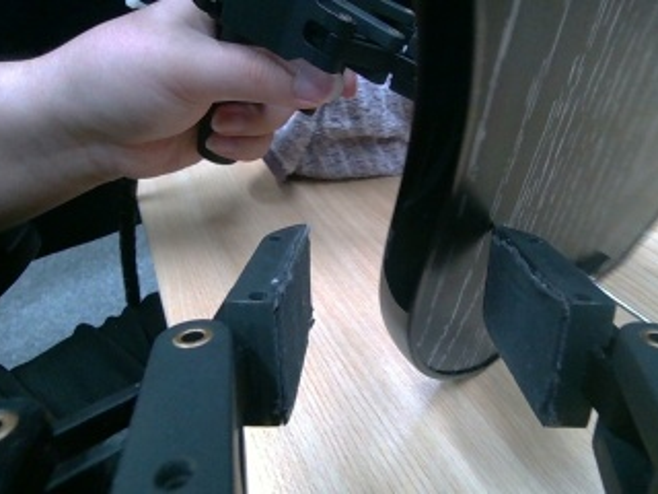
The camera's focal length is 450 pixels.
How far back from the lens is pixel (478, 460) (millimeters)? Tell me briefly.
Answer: Judging by eye, pixel (478, 460) is 144 millimetres from the camera.
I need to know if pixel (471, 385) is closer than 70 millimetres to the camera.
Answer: no
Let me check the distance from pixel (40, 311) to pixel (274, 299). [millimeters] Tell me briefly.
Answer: Going straight from pixel (40, 311) to pixel (274, 299) covers 1402 millimetres.
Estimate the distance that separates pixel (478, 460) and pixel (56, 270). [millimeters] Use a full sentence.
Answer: Taking depth into account, pixel (478, 460) and pixel (56, 270) are 1502 millimetres apart.
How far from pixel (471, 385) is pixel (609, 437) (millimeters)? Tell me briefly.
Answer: Going straight from pixel (609, 437) to pixel (471, 385) covers 103 millimetres.
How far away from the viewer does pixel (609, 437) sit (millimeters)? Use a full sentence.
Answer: From where the picture was taken, pixel (609, 437) is about 66 millimetres away.
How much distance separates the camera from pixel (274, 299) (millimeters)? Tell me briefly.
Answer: The distance from the camera to pixel (274, 299) is 76 millimetres.
